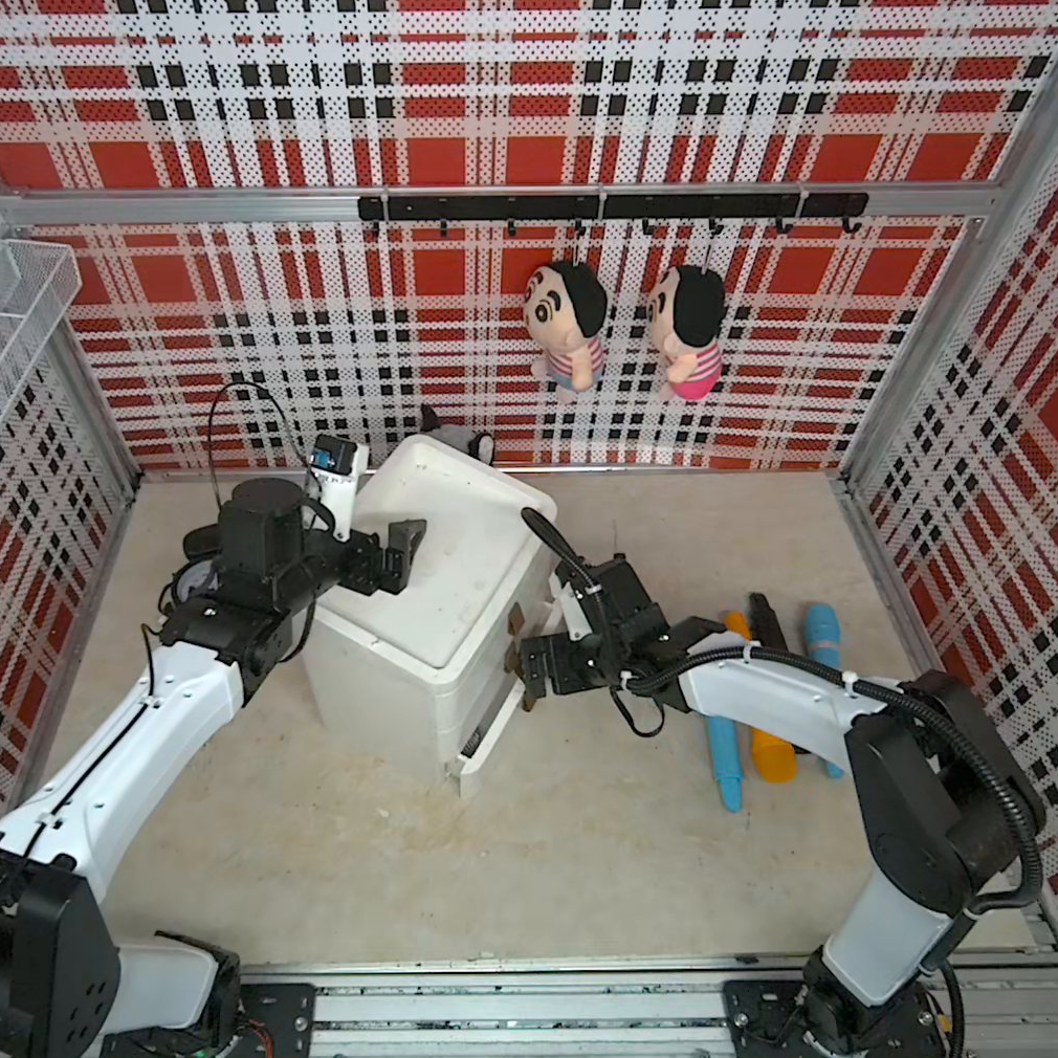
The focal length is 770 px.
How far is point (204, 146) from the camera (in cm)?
87.6
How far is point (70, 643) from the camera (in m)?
1.102
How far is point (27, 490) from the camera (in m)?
1.011
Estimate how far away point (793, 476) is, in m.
1.250
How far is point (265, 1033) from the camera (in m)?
0.739
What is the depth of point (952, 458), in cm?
103.8
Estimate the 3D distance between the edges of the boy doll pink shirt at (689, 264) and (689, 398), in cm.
16.9
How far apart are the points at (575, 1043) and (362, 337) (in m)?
0.893
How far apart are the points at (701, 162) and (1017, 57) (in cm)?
32.8
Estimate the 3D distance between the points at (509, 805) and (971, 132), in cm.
93.5
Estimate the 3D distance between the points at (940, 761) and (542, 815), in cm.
46.2
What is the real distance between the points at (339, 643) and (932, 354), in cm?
90.7
